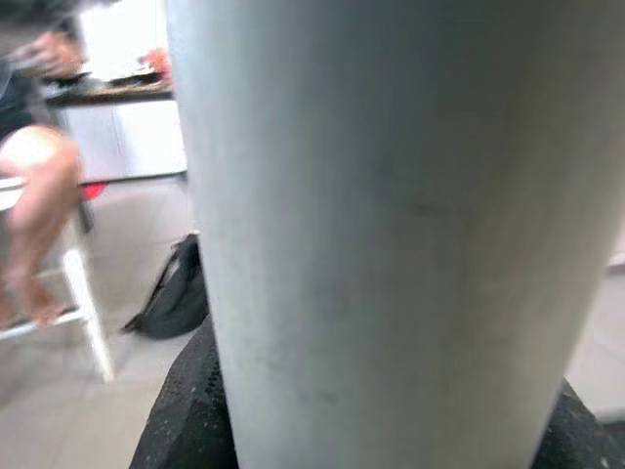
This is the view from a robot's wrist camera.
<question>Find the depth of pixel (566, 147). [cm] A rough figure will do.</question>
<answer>Estimated at 5 cm.</answer>
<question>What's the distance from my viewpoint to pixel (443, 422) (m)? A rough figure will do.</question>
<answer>Somewhere near 0.06 m.</answer>
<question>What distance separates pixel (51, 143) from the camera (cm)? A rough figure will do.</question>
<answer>Close to 97 cm.</answer>
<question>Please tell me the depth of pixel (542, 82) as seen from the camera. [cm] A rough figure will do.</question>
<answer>It's 4 cm away.</answer>
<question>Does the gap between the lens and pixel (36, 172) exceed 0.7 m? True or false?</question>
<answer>true</answer>
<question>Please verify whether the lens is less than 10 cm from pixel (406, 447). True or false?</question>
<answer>true</answer>
